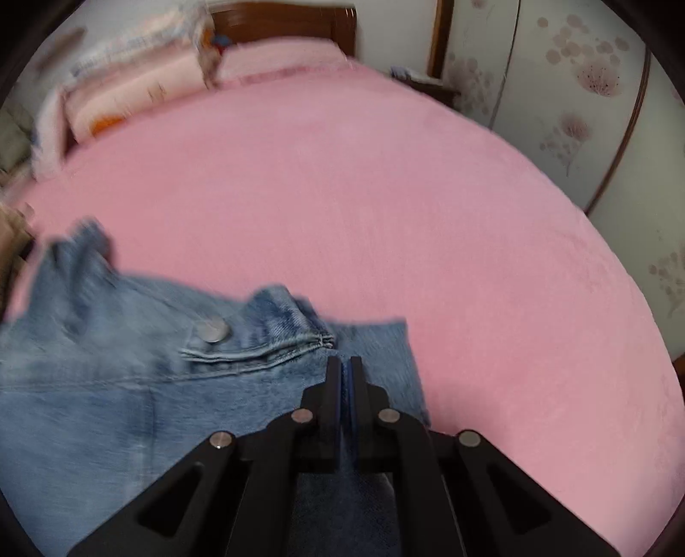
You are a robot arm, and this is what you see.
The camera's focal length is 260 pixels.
[request] what is distance between the spot at 155,375 and the spot at 397,315
I need it in centimeters. A rough figure will do. Write numbers in words.
[reply] fifteen centimetres
[request] what is distance between the pink bed cover at 385,193 and the spot at 331,504
I need it in centimeters. A rough figure will do. Write numbers in words.
[reply] twenty-five centimetres
[request] what is distance between the spot at 367,447 and the spot at 373,276
I need it in centimeters. A rough figure will do. Write numbers in words.
[reply] thirteen centimetres
[request] what is distance between the spot at 321,214 and the spot at 540,345
I need it in centimeters. A rough figure will do. Write numbers in words.
[reply] twenty centimetres
[request] Does the pink bed cover at 385,193 fall at a range of less than 58 centimetres from the camera?
[reply] yes
